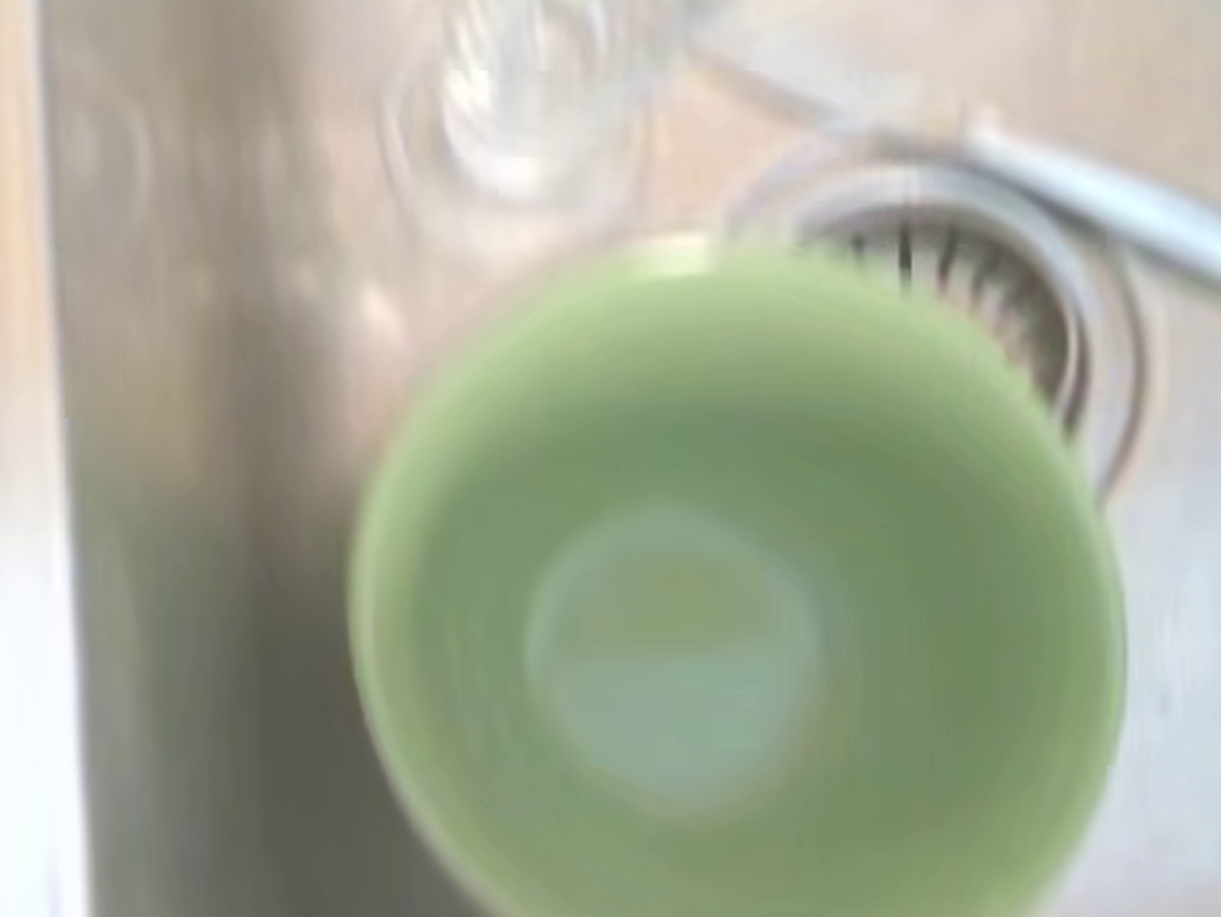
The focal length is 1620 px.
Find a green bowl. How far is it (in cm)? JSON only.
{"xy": [742, 617], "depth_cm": 39.8}
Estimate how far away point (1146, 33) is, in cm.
42.2
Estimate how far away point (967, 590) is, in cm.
35.6
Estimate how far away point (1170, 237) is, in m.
0.416
